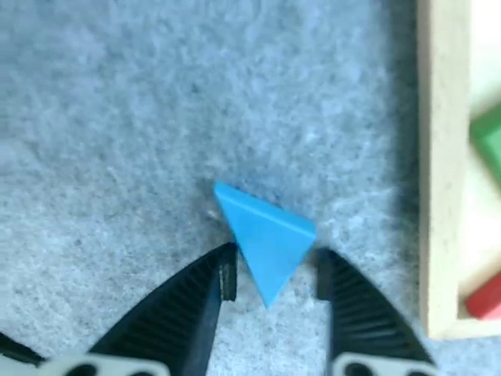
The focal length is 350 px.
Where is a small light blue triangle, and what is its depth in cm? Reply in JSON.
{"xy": [266, 236], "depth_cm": 10.6}
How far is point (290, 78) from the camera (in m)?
0.094
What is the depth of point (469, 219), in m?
0.107
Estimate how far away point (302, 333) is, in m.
0.135
